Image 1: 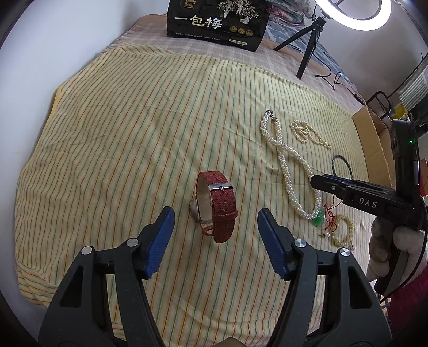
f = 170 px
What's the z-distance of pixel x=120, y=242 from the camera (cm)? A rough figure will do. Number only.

13

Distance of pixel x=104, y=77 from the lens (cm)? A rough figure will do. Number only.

20

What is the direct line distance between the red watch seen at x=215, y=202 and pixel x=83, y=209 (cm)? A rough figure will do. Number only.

15

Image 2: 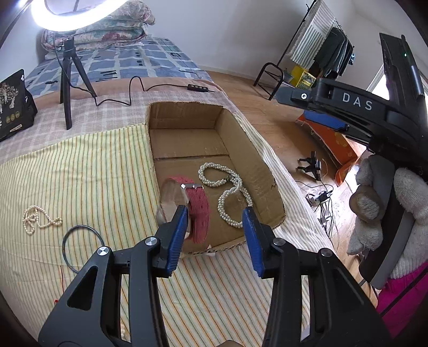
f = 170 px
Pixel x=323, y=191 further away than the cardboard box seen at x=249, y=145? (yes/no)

Yes

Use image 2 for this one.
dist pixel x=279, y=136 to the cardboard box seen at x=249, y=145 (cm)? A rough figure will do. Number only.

101

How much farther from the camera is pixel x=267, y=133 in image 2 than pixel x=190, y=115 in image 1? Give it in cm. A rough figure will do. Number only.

94

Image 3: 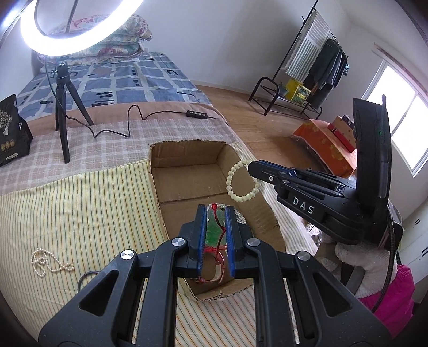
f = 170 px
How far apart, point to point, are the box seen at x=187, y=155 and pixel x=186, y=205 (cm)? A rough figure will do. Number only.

10

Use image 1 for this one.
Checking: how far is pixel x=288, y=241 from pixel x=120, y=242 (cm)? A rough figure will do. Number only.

15

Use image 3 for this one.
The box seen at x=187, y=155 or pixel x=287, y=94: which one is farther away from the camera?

pixel x=287, y=94

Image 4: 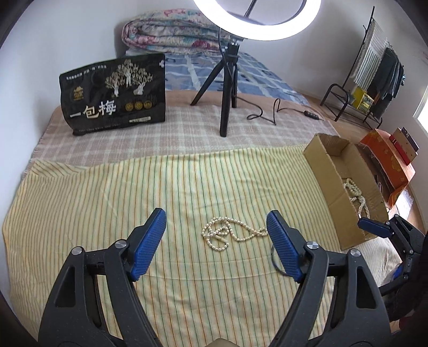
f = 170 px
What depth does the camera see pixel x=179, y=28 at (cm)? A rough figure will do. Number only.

69

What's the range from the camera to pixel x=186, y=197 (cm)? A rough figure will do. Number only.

24

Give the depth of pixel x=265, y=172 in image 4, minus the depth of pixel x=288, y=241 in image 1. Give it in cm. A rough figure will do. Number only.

22

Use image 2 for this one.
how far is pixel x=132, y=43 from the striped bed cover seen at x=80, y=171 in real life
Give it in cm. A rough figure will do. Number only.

98

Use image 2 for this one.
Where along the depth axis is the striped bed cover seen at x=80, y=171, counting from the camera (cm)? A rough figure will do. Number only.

21

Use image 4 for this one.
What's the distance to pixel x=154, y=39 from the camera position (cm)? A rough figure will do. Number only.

69

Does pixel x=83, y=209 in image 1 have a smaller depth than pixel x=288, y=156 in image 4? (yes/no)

Yes

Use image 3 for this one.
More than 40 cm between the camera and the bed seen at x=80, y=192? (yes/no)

No

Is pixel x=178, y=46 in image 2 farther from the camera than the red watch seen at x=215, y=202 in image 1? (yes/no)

Yes

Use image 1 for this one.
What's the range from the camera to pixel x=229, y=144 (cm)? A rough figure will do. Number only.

20

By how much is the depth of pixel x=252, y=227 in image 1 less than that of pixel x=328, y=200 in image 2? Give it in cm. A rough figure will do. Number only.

73

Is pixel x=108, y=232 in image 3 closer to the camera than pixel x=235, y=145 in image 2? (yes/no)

Yes

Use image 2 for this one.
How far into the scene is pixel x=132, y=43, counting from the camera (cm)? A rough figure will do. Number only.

71

